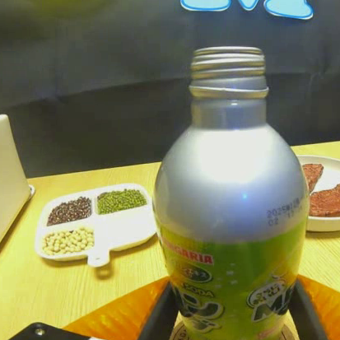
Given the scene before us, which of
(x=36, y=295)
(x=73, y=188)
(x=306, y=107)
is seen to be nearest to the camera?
(x=36, y=295)

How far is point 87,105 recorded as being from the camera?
533 millimetres

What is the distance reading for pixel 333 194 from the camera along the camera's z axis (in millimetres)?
288

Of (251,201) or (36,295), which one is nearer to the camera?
(251,201)

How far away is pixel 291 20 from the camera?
52.6cm

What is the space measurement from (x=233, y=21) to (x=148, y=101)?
0.923ft

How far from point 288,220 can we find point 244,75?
57 millimetres

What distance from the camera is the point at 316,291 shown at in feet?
0.345

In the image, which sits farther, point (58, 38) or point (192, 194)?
point (58, 38)

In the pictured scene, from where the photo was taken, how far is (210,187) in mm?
82

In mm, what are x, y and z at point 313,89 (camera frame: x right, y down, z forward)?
(366, -250, 606)

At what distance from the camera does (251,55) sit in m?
0.081

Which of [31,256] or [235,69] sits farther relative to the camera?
[31,256]

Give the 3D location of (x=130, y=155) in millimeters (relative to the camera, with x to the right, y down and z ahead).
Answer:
(-87, -34, 583)

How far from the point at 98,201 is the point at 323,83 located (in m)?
0.639

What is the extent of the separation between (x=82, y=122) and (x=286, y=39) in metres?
0.520

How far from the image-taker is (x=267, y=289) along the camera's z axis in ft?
0.298

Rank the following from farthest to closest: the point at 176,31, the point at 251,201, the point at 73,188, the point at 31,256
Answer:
the point at 176,31
the point at 73,188
the point at 31,256
the point at 251,201

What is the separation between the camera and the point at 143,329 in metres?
0.090

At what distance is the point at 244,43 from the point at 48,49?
1.425 feet

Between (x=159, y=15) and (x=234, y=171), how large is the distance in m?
0.552

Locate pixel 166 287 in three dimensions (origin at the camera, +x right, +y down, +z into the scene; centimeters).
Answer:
(-0.5, 7.0, 12.9)

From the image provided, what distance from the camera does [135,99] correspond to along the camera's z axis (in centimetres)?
54.5
